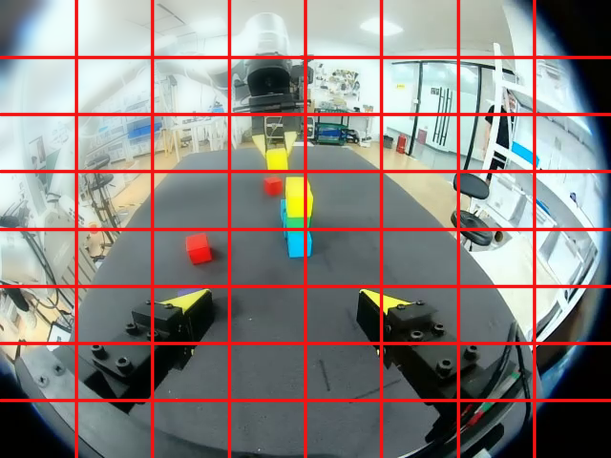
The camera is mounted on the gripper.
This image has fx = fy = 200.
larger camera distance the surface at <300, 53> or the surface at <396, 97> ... The surface at <396, 97>.
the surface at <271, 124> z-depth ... 3.4 metres.
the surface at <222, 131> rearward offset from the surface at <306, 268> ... 3.1 metres.
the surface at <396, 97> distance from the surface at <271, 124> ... 3.1 metres.
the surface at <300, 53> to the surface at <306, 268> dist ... 4.6 metres.
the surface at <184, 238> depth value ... 0.3 metres.
